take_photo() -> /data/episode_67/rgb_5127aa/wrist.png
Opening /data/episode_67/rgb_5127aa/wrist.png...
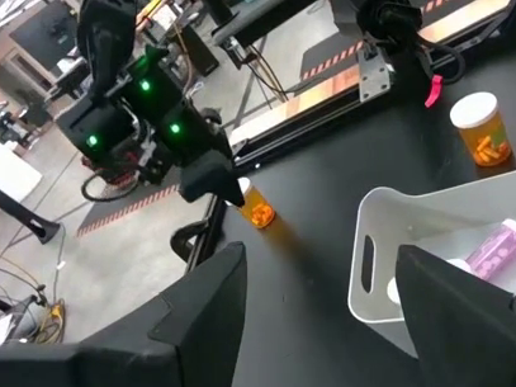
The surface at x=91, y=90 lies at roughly 446 millimeters from the camera.
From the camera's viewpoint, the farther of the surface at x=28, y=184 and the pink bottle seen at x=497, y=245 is the surface at x=28, y=184.
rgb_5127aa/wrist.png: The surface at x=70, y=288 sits 3107 millimeters from the camera.
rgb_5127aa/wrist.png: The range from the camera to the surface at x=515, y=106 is 444 millimeters.
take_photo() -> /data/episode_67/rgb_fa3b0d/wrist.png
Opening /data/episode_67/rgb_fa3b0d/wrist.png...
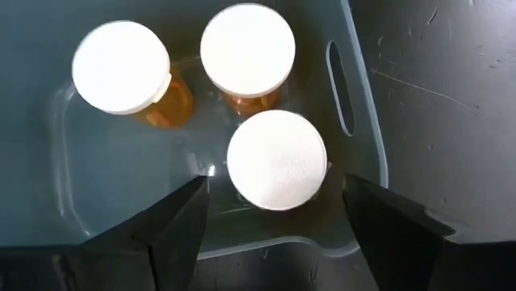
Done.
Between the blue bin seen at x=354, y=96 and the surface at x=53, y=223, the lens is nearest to the blue bin seen at x=354, y=96.
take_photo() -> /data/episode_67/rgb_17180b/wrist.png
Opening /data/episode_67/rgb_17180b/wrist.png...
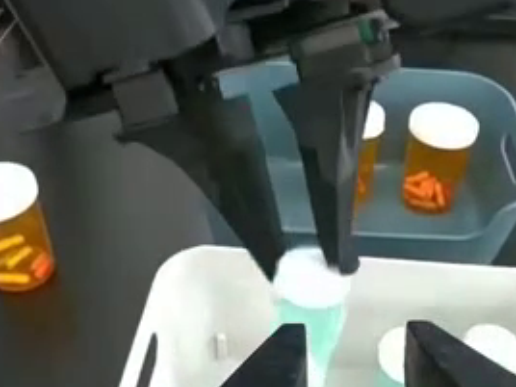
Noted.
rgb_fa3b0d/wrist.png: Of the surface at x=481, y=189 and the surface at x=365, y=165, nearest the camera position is the surface at x=365, y=165.
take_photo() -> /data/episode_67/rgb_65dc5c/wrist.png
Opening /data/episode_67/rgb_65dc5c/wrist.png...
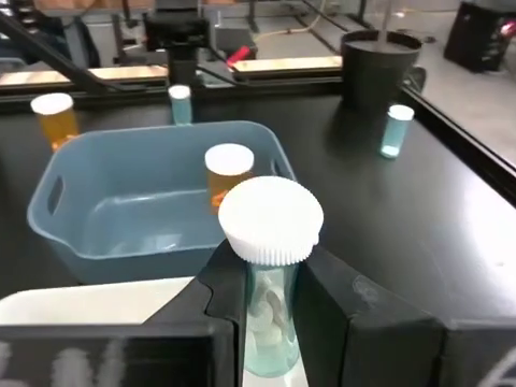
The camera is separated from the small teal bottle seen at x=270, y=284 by 87 millimeters.
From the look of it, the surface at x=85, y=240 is 316 millimeters from the camera.
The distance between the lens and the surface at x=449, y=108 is 2469 millimeters.
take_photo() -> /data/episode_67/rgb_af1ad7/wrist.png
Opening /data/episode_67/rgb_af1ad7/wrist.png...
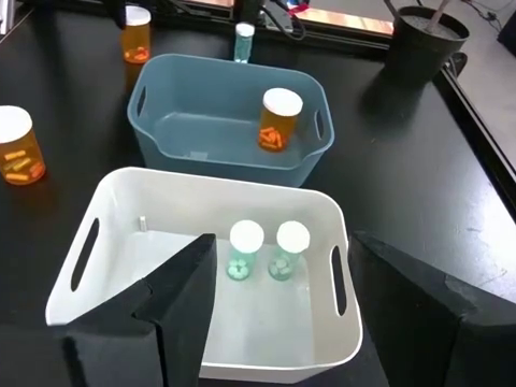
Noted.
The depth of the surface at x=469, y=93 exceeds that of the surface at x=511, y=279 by 1993 millimeters.
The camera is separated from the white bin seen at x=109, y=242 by 288 millimeters.
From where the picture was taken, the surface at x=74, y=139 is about 396 millimeters away.
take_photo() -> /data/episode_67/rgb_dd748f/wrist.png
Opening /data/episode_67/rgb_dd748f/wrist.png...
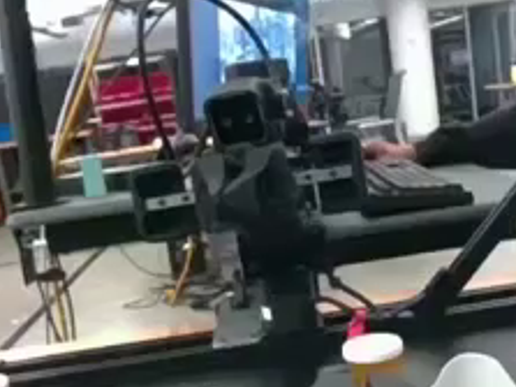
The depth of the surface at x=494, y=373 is 424 millimeters.
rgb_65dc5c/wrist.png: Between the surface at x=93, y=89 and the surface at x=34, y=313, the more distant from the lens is the surface at x=93, y=89.
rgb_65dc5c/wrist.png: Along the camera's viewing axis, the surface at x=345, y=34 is 546 millimeters out.
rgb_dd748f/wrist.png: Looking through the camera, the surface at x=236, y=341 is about 623 millimeters away.
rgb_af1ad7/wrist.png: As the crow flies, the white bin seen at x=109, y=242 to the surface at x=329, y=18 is 620 millimeters.
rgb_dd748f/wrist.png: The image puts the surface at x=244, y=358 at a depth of 632 millimeters.
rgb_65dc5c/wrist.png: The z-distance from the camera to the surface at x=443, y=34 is 3628 millimeters.
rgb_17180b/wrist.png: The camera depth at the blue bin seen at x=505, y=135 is 399 millimeters.
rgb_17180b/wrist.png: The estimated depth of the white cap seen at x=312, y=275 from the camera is 223 millimeters.
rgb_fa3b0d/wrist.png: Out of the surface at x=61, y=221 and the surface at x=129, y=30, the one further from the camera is the surface at x=61, y=221.
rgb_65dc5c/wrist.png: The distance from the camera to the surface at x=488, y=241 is 339 millimeters.
